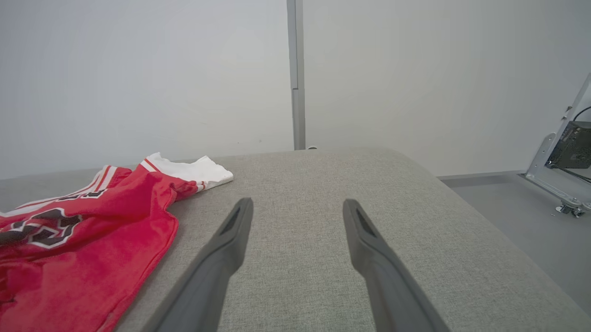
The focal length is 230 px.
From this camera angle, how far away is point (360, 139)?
29.20 inches

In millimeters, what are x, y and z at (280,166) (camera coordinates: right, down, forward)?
(-26, 2, 406)

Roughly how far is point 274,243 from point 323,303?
80mm

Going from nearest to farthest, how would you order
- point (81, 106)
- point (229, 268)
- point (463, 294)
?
point (229, 268)
point (463, 294)
point (81, 106)

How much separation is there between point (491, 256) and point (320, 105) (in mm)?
525

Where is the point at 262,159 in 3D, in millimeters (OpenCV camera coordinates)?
(-60, -10, 432)

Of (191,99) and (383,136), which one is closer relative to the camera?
(191,99)

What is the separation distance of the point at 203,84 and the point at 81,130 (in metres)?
0.37

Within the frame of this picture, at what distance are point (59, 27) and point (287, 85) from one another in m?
0.53

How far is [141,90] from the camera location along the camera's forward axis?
1.870 feet

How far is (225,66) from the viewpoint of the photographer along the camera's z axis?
1.855 feet

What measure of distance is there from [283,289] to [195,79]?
0.55m

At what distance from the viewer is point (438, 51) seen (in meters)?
0.62

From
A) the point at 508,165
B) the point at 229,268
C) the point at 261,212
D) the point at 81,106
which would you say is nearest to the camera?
the point at 229,268

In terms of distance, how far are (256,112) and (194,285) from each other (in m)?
0.60

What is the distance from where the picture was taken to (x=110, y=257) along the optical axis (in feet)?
0.75

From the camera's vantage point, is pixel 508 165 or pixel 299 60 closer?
pixel 299 60

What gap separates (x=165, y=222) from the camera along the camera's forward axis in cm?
25.7

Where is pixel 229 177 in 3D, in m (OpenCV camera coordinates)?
(-0.101, 0.019, 0.357)

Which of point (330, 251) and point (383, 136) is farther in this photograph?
point (383, 136)

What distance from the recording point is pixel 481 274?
0.23 meters

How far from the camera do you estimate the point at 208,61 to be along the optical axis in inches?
21.84

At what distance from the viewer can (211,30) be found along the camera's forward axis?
52.4cm
